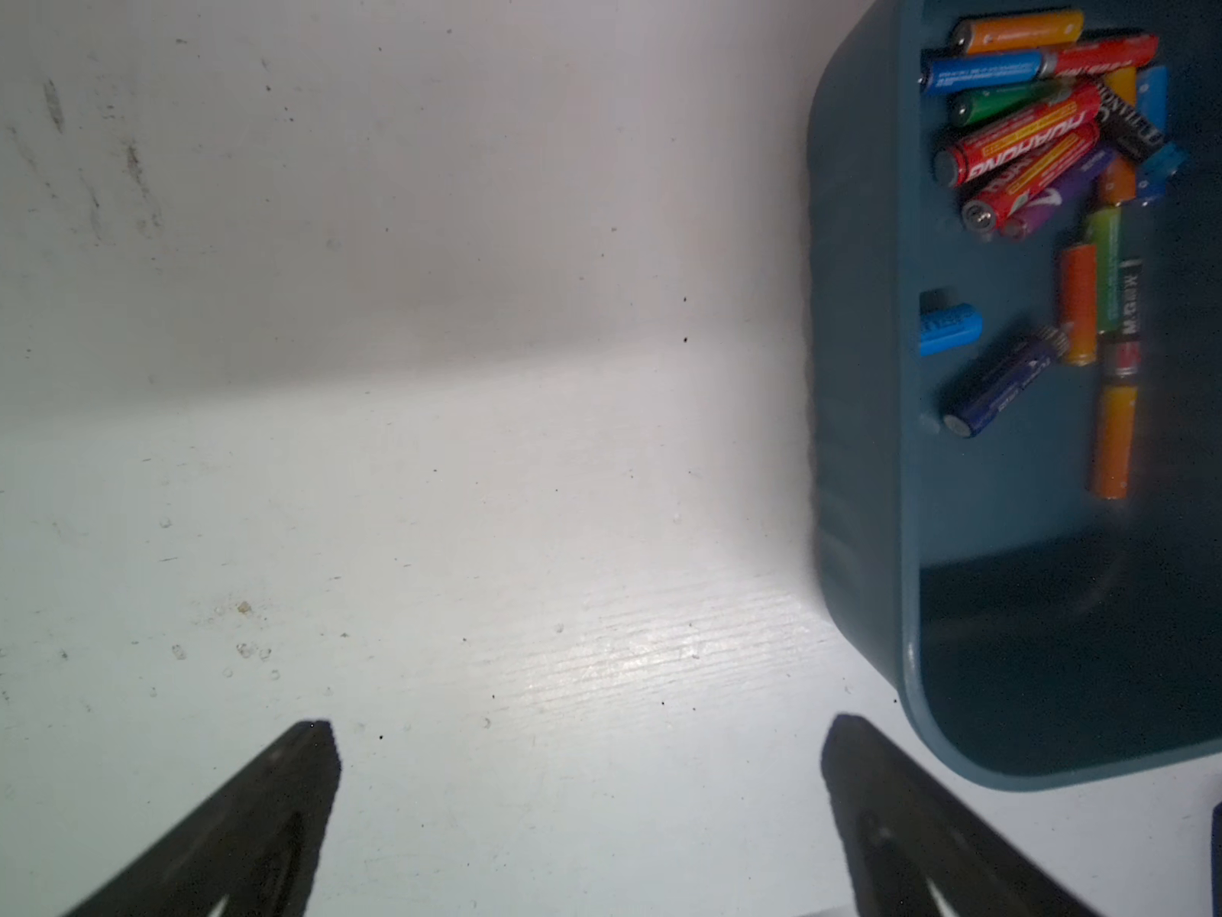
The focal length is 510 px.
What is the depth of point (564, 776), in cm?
20.9
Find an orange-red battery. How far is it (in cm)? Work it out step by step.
Position in the image: (996, 33)
Opposite edges: (952, 38), (1082, 26)
Size in pixels = sqrt((1082 - 952)^2 + (38 - 26)^2) = 131 px
Actual size ≈ 4.5 cm
Distance from the camera = focal length * actual size / size in pixels = 510 * 4.5 / 131 = 17.5 cm
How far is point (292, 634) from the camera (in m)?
0.187
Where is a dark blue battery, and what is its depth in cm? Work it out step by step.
Position in the image: (1042, 345)
Opposite edges: (952, 429), (1058, 330)
Size in pixels = sqrt((1058 - 952)^2 + (429 - 330)^2) = 145 px
Actual size ≈ 5.2 cm
Distance from the camera = focal length * actual size / size in pixels = 510 * 5.2 / 145 = 18.3 cm
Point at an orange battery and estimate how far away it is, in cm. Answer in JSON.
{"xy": [1077, 259], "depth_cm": 19.3}
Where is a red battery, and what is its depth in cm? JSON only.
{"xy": [1021, 131], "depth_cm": 17.4}
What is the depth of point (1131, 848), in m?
0.253
